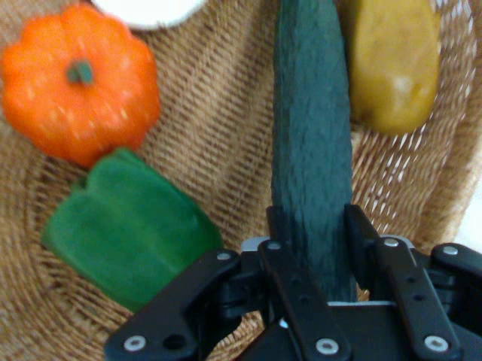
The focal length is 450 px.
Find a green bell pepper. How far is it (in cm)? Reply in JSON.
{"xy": [129, 232], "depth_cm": 21.4}
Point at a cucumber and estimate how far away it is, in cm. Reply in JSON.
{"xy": [312, 144], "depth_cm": 19.5}
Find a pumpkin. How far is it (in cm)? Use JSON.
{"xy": [79, 83], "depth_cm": 22.9}
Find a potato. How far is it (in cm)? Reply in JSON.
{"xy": [392, 64], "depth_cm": 24.5}
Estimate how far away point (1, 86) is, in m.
0.247
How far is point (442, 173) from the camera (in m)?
0.236
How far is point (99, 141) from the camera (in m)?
0.235
